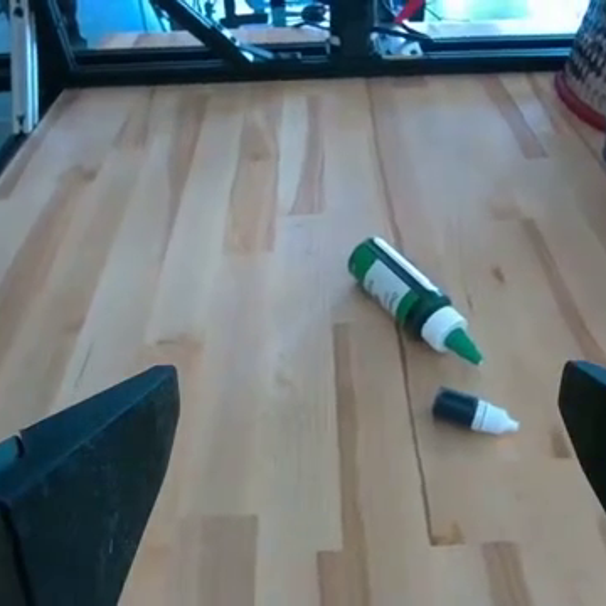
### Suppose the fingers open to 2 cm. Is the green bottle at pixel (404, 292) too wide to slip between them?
yes

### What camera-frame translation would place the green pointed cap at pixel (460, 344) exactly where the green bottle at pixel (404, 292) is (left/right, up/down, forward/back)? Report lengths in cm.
3.2 cm to the left, 3.3 cm up, 1.9 cm forward

